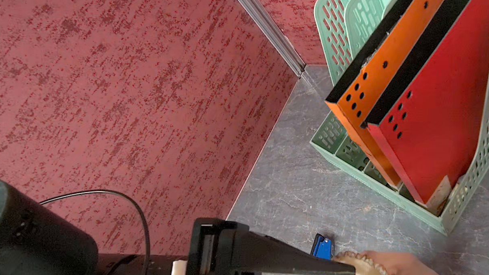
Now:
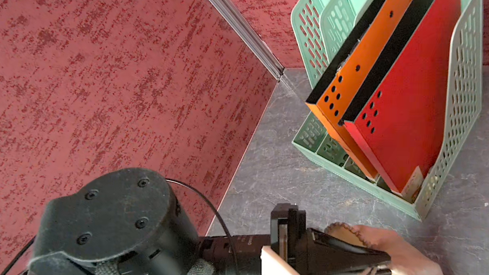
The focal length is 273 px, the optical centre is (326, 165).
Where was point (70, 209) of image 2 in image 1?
moved
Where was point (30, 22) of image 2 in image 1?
[54, 11]
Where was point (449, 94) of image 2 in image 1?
[488, 96]
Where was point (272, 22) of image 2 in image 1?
[295, 16]
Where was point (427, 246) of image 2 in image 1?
[452, 264]
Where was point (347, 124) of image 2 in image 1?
[371, 127]
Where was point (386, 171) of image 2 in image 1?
[410, 179]
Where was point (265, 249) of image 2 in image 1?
moved
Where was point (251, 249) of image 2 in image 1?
moved
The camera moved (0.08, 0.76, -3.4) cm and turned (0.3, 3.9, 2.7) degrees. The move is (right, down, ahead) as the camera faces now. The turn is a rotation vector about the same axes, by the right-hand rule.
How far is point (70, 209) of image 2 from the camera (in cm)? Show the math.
In image 1: it moved, so can't triangulate
Depth by eye ≈ 15.7 cm
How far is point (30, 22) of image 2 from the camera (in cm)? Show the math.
In image 1: (54, 11)
Lens distortion: small, but non-square pixels can throw off triangulation
Depth by eye ≈ 48.4 cm
